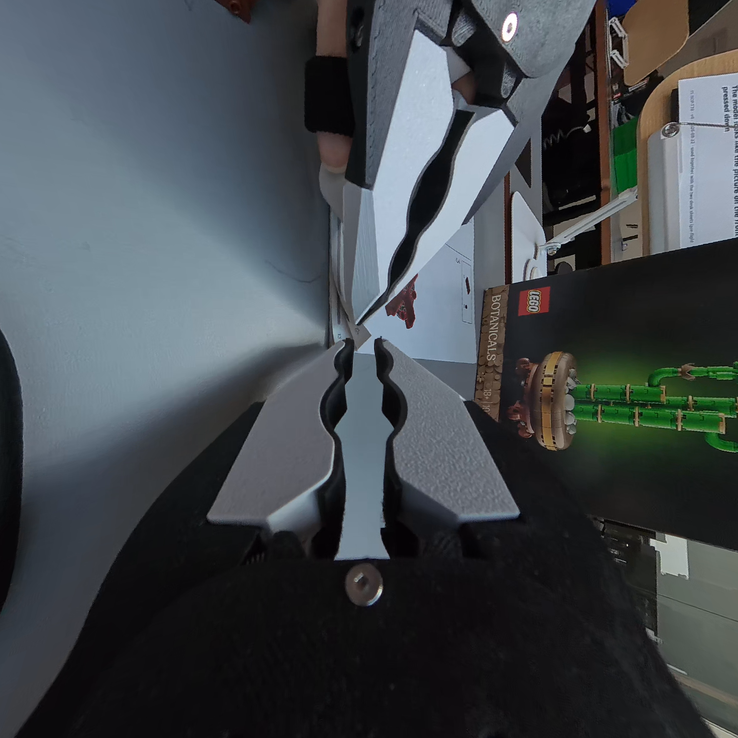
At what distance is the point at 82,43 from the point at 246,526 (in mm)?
144

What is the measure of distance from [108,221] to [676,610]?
184.57 inches

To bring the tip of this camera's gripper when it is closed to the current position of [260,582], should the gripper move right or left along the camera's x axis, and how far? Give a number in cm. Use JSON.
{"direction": "left", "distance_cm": 1.6}

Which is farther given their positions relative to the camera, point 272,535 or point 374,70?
point 374,70

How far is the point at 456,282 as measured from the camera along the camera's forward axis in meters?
0.27

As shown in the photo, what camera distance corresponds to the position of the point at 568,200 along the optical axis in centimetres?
167.8

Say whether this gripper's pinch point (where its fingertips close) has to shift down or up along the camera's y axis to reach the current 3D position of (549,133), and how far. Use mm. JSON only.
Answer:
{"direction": "up", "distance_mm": 1180}

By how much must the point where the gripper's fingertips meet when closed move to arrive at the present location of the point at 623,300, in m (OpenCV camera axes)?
(0.190, -0.038, 0.076)

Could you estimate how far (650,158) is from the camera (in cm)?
28.7

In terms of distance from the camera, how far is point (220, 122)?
121mm

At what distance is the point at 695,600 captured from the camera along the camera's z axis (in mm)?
2820

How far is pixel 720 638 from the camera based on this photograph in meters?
2.72

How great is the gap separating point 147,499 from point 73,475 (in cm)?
2.1

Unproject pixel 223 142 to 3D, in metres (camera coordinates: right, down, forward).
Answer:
(-0.057, -0.089, 0.122)

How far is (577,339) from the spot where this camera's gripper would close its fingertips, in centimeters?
18.9

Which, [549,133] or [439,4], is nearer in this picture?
[439,4]

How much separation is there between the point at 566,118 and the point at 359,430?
200.1 centimetres

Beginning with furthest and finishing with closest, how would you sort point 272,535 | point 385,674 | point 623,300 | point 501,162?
point 623,300
point 501,162
point 272,535
point 385,674

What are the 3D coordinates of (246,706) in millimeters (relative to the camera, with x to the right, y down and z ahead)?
(-15, 42, 39)

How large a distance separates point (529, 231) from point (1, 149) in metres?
0.48

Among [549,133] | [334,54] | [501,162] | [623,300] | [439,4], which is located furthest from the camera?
[549,133]

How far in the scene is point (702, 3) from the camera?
121.5 centimetres

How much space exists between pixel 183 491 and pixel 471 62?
0.17 m

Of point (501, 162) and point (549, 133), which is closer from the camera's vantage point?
point (501, 162)

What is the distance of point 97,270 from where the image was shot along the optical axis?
9.4 centimetres

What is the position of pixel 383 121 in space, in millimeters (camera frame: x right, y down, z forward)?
(5, -76, 95)

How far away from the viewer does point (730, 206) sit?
0.27m
